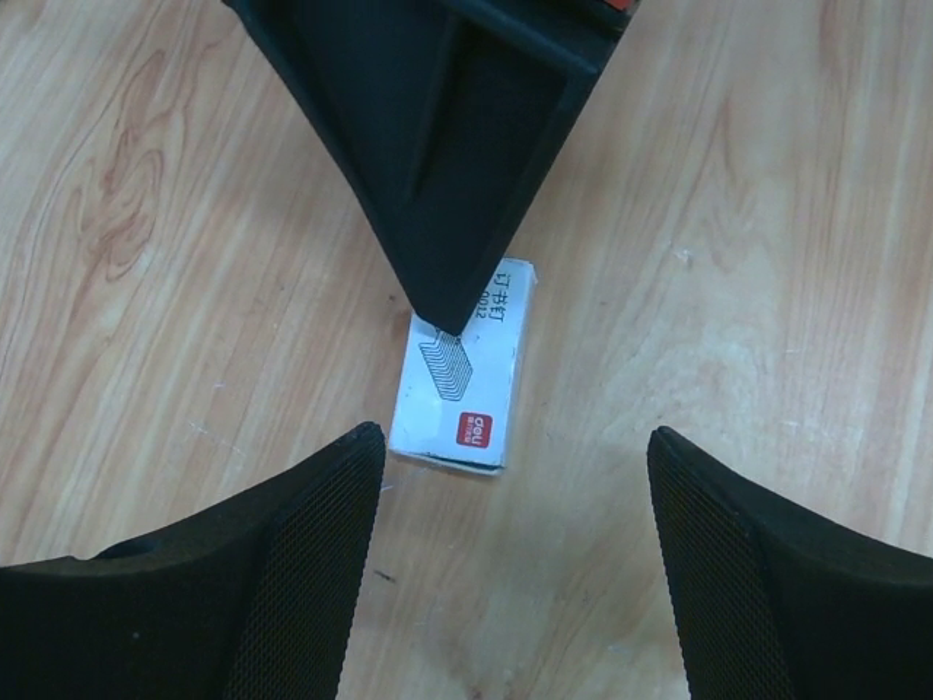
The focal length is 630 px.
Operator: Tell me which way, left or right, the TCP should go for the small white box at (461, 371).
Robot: left
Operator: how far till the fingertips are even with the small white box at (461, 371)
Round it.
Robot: 2 cm
